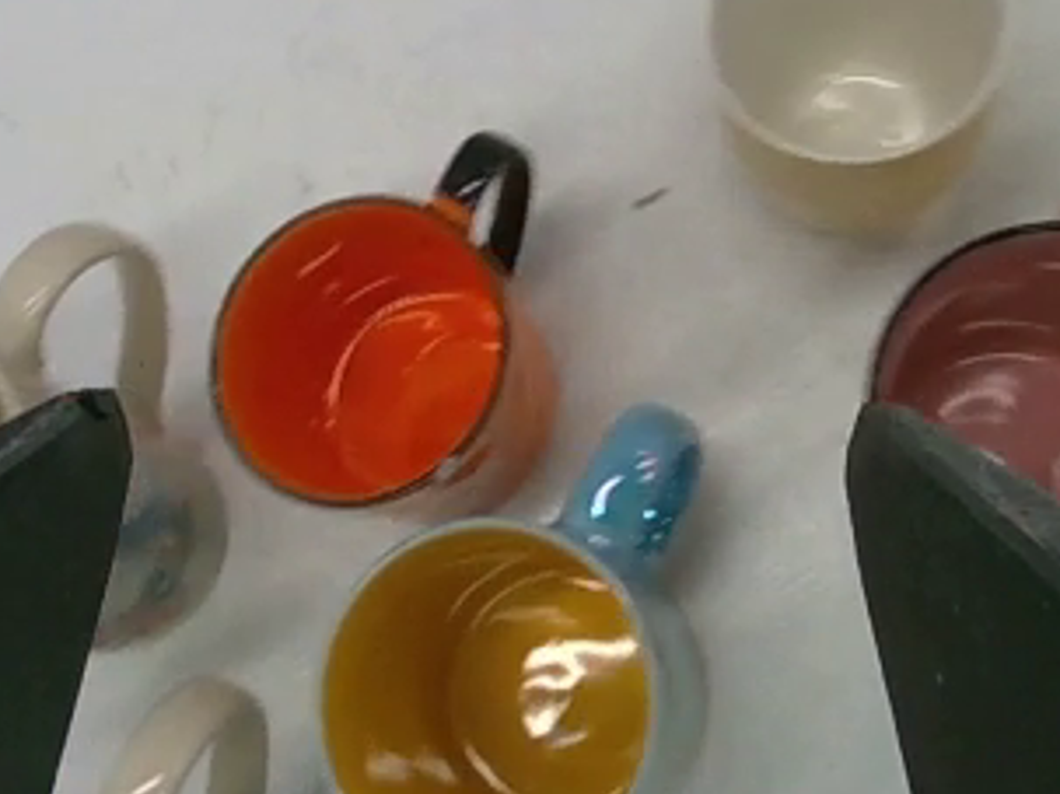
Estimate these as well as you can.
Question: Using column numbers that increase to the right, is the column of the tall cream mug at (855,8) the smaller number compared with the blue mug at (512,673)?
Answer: No.

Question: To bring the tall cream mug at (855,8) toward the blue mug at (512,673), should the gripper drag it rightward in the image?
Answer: No.

